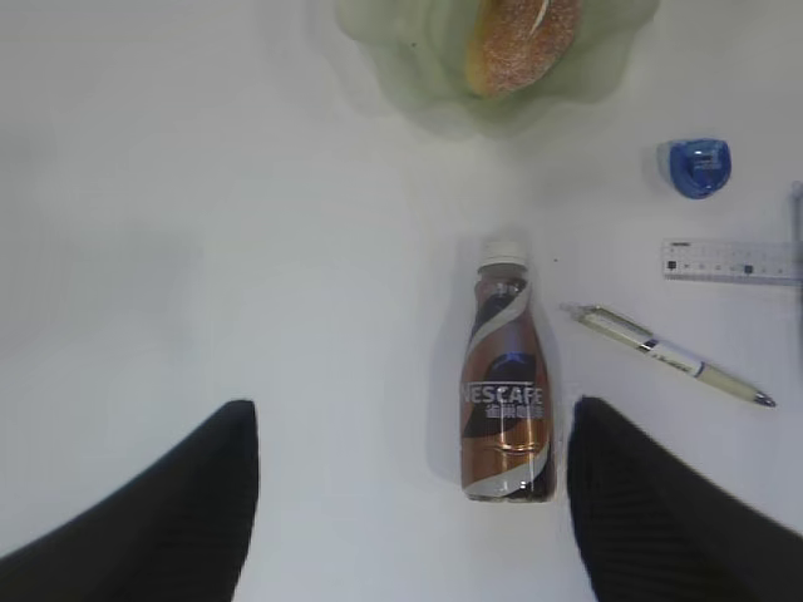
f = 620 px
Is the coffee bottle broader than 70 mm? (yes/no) no
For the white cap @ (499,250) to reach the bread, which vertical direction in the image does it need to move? up
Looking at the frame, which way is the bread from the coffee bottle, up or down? up
